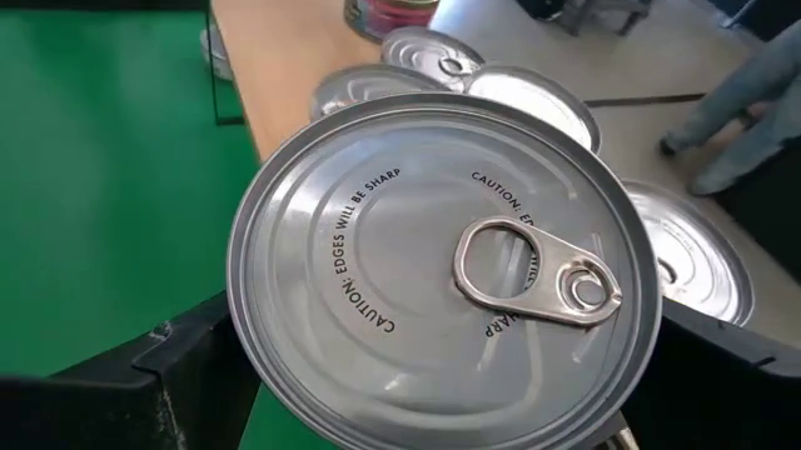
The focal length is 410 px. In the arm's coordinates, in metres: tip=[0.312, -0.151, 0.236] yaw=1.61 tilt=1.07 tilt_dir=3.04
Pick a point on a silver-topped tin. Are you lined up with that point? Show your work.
Silver-topped tin: at (426, 263)
Where the gripper would land, going straight down: (439, 294)
Error right in the picture ≈ -0.011 m
Error up in the picture ≈ -0.008 m, after correcting for the viewing angle (in raw pixels, the point is above the landing spot)
Picture right, in the arm's axes = (cos(yaw), sin(yaw)) = (cos(1.61), sin(1.61)) = (-0.039, 0.999)
Picture up, in the arm's axes = (-sin(yaw), cos(yaw)) = (-0.999, -0.039)
Move = error right × picture right + error up × picture up = -0.011 × (-0.039, 0.999) + (-0.008) × (-0.999, -0.039) = (0.008, -0.011) m
New position = tip + move = (0.312, -0.151) + (0.008, -0.011) = (0.320, -0.162) m
Distance to move = √(0.008² + (-0.011)²) = 0.014 m
Lined up (within 0.02 m)? 0.014 < 0.02, so yes
